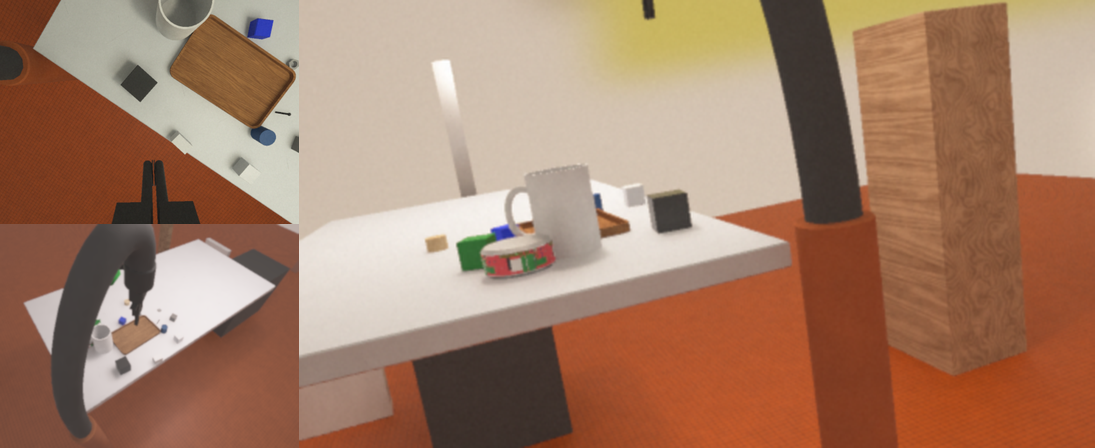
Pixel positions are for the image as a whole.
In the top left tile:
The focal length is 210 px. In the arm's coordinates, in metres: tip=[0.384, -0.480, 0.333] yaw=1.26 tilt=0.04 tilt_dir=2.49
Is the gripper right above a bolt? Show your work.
Bolt: pixel (283, 113)
Spot straight below the gripper: (149, 106)
Error right in the image ≈ 0.285 m
Error up in the image ≈ -0.026 m
Image right, in the arm's axes = (cos(yaw), sin(yaw)) = (cos(1.26), sin(1.26)) = (0.306, 0.952)
Image up, in the arm's axes = (-sin(yaw), cos(yaw)) = (-0.952, 0.306)
Move = error right × image right + error up × image up = 0.285 × (0.306, 0.952) + (-0.026) × (-0.952, 0.306) = (0.112, 0.263) m
New position = tip + move = (0.384, -0.480) + (0.112, 0.263) = (0.496, -0.217) m
Length of the move = √(0.112² + 0.263²) = 0.286 m
Lined up (within 0.02 m)? 0.286 ≥ 0.02, so no
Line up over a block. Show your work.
Block: pixel (139, 83)
Spot straight below the gripper: (149, 106)
Error right in the image ≈ -0.018 m
Error up in the image ≈ 0.050 m
Image right, in the arm's axes = (cos(yaw), sin(yaw)) = (cos(1.26), sin(1.26)) = (0.306, 0.952)
Image up, in the arm's axes = (-sin(yaw), cos(yaw)) = (-0.952, 0.306)
Move = error right × image right + error up × image up = -0.018 × (0.306, 0.952) + 0.050 × (-0.952, 0.306) = (-0.053, -0.002) m
New position = tip + move = (0.384, -0.480) + (-0.053, -0.002) = (0.331, -0.482) m
Length of the move = √((-0.053)² + (-0.002)²) = 0.053 m
Lined up before the move (within 0.02 m)? 0.053 ≥ 0.02, so no
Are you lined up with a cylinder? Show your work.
Cylinder: pixel (263, 135)
Spot straight below the gripper: (149, 106)
Error right in the image ≈ 0.226 m
Error up in the image ≈ -0.064 m
Image right, in the arm's axes = (cos(yaw), sin(yaw)) = (cos(1.26), sin(1.26)) = (0.306, 0.952)
Image up, in the arm's axes = (-sin(yaw), cos(yaw)) = (-0.952, 0.306)
Move = error right × image right + error up × image up = 0.226 × (0.306, 0.952) + (-0.064) × (-0.952, 0.306) = (0.130, 0.196) m
New position = tip + move = (0.384, -0.480) + (0.130, 0.196) = (0.514, -0.284) m
Length of the move = √(0.130² + 0.196²) = 0.235 m
Lined up (within 0.02 m)? 0.235 ≥ 0.02, so no
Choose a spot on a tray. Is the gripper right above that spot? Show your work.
Tray: pixel (232, 72)
Spot straight below the gripper: (149, 106)
Error right in the image ≈ 0.175 m
Error up in the image ≈ 0.064 m
Image right, in the arm's axes = (cos(yaw), sin(yaw)) = (cos(1.26), sin(1.26)) = (0.306, 0.952)
Image up, in the arm's axes = (-sin(yaw), cos(yaw)) = (-0.952, 0.306)
Move = error right × image right + error up × image up = 0.175 × (0.306, 0.952) + 0.064 × (-0.952, 0.306) = (-0.007, 0.186) m
New position = tip + move = (0.384, -0.480) + (-0.007, 0.186) = (0.377, -0.294) m
Length of the move = √((-0.007)² + 0.186²) = 0.186 m
Lined up (within 0.02 m)? 0.186 ≥ 0.02, so no
